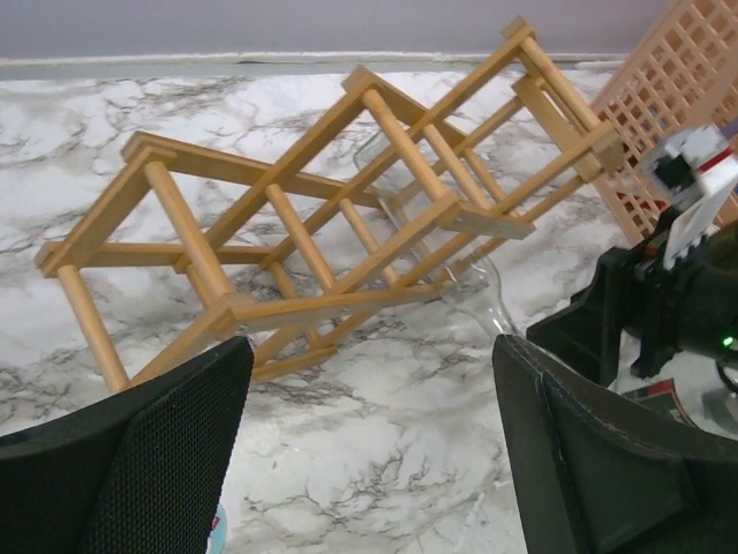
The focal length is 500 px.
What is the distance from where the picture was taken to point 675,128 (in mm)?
528

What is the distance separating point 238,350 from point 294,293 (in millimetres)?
377

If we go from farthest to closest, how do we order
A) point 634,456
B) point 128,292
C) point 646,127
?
point 646,127 > point 128,292 > point 634,456

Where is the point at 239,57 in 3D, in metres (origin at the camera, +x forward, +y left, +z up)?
(0.644, 0.164, 0.279)

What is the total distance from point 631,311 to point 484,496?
10.21 inches

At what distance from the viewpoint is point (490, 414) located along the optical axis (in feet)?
1.677

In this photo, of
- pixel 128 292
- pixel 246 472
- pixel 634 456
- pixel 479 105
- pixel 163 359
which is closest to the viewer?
pixel 634 456

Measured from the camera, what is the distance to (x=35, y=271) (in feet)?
1.620

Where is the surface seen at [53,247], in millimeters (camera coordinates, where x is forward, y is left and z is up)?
(331, 203, 19)

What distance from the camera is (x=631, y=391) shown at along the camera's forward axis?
491 mm

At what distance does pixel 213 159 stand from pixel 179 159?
24 millimetres

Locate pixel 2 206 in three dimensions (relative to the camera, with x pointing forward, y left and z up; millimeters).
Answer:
(515, 365, 71)

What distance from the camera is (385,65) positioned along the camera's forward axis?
2.240ft

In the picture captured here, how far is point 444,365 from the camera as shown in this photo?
52.4cm

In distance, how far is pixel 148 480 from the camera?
8.7 cm

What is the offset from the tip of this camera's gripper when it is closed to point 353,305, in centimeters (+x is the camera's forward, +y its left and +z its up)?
(21.3, 1.2, 0.0)

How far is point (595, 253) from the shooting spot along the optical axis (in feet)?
2.012

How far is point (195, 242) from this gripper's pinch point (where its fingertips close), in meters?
0.167

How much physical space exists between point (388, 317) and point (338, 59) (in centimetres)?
36.6

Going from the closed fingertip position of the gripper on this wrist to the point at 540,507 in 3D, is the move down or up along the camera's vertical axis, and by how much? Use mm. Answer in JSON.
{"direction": "down", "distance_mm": 29}

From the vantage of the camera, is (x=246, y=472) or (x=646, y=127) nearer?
(x=246, y=472)

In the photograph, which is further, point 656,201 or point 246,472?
point 656,201

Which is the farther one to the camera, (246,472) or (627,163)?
(627,163)

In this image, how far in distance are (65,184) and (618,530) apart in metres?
0.598

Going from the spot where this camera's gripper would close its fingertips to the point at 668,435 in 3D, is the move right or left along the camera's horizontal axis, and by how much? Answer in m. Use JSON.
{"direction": "right", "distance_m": 0.044}

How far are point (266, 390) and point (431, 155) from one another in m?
0.342

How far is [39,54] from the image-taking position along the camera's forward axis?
597 mm
